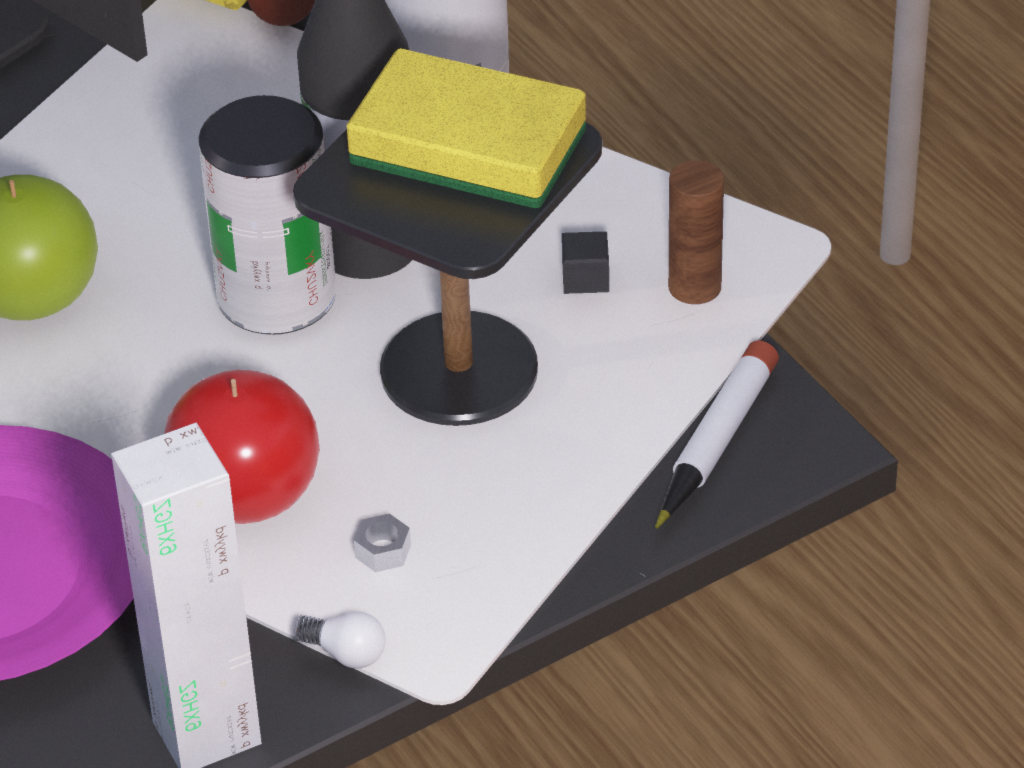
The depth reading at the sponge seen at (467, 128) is 6 ft.
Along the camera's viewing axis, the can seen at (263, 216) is 6 ft out.
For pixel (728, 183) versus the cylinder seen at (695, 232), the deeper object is pixel (728, 183).
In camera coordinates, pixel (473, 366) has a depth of 6 ft.
